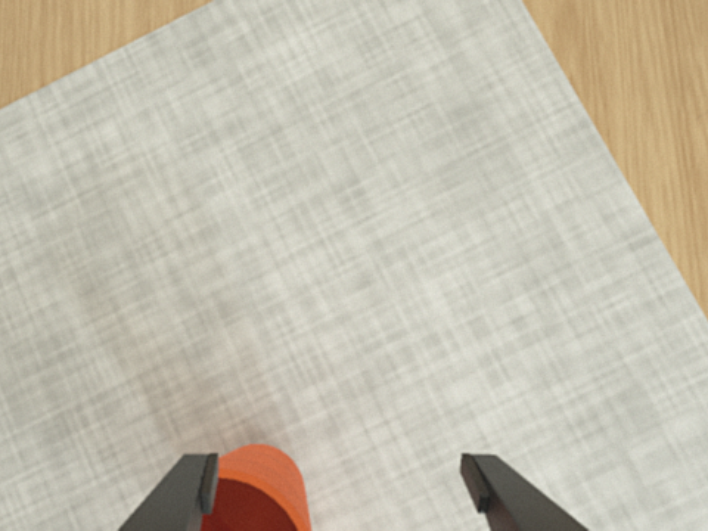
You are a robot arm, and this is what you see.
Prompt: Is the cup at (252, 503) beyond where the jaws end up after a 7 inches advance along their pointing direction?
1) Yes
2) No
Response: 2)

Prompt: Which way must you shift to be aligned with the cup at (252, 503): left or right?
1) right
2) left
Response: 2)

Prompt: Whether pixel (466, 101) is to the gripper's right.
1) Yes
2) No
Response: 1)

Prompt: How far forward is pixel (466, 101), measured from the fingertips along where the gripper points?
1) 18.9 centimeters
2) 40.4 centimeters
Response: 1)

